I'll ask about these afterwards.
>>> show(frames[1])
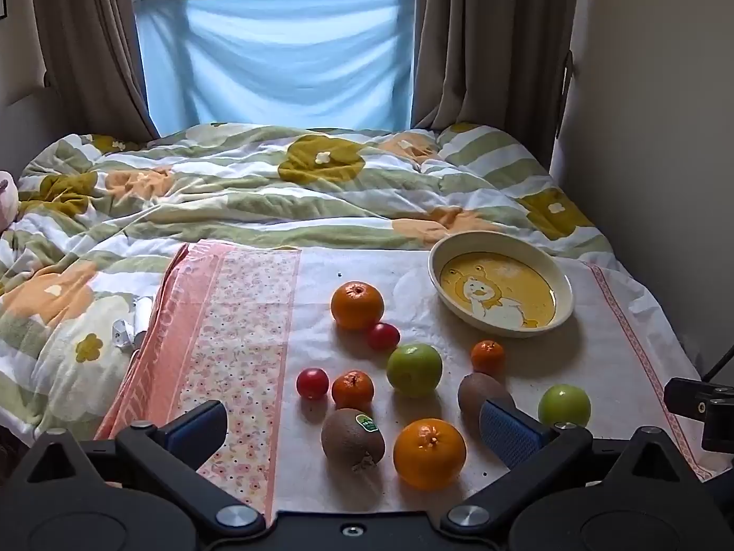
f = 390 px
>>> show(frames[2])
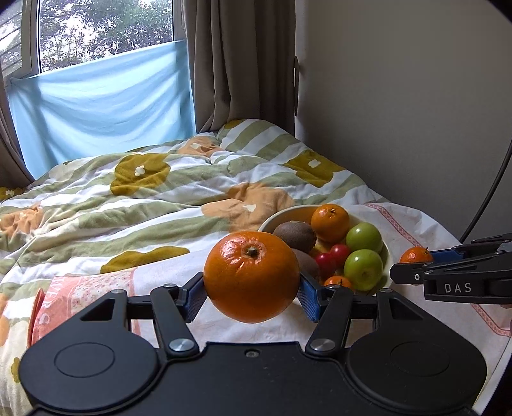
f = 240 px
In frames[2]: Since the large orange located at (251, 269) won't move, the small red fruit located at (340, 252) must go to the left in the image to meet it.
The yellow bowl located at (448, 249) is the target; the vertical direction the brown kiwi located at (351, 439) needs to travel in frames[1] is up.
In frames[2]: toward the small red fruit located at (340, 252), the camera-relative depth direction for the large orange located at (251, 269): farther
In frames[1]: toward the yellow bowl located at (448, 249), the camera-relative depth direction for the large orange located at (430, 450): farther
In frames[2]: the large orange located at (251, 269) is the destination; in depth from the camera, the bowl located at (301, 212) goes closer
